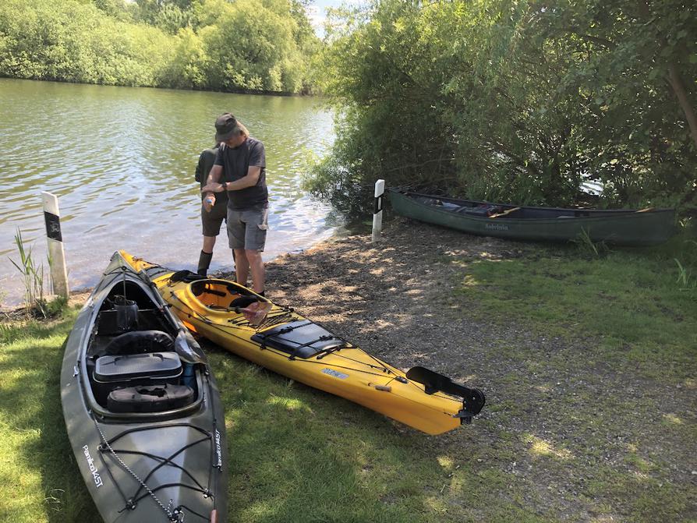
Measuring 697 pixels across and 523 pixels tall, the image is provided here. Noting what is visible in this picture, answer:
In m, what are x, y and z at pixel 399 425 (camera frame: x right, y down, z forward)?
(0.40, 1.29, 4.00)

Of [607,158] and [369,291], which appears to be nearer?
[369,291]

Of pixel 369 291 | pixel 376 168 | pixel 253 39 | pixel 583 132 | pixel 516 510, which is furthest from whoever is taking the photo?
pixel 253 39

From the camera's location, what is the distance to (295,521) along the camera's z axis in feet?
9.59

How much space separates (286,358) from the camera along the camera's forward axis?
14.6 ft

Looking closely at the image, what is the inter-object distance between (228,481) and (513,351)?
3.10 m

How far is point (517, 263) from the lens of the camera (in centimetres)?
768

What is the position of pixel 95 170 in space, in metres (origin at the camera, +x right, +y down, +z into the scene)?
(-7.23, -2.61, 14.53)

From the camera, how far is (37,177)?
1322 cm

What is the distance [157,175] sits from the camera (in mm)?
14625

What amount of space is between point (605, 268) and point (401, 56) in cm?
664

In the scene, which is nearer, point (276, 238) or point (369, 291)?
point (369, 291)

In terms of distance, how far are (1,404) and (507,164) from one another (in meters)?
9.43

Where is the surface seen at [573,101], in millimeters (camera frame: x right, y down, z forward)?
(3924, -2788, 8867)

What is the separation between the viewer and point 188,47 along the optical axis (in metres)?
45.1

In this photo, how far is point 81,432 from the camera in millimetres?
3211

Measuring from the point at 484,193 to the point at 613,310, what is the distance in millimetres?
4844

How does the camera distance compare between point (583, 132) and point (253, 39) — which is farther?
point (253, 39)

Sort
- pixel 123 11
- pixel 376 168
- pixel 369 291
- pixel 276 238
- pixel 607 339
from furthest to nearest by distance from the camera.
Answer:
pixel 123 11 → pixel 376 168 → pixel 276 238 → pixel 369 291 → pixel 607 339

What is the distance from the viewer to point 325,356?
439 centimetres

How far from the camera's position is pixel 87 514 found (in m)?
2.92

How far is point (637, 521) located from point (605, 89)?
6.51 m

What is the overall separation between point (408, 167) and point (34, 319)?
8.82 meters
